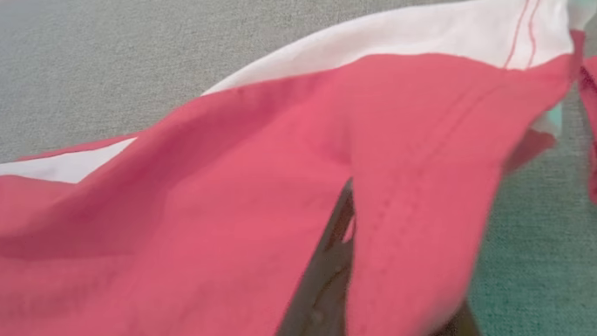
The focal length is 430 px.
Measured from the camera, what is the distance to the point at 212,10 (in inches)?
10.53

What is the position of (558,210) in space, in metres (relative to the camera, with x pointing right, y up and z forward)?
(0.092, -0.016, 0.141)

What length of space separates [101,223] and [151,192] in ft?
0.079

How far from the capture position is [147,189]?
18.2 centimetres

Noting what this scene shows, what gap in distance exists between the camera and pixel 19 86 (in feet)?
1.076

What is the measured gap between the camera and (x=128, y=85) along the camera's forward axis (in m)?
0.271

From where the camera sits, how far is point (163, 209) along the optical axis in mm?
182

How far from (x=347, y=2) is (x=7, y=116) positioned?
244mm

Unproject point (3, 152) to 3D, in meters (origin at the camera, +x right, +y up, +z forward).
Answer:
(-0.185, 0.010, 0.304)

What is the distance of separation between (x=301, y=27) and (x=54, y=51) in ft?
0.648

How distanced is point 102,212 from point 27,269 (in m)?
0.044

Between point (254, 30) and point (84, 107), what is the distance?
11.7 cm

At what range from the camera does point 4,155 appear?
0.989 ft

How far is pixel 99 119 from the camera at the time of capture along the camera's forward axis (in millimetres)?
269

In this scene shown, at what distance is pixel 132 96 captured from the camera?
26.5 centimetres

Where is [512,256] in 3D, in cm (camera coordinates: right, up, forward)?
(7.6, -3.2, 14.4)

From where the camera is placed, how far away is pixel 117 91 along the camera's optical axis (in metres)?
0.273
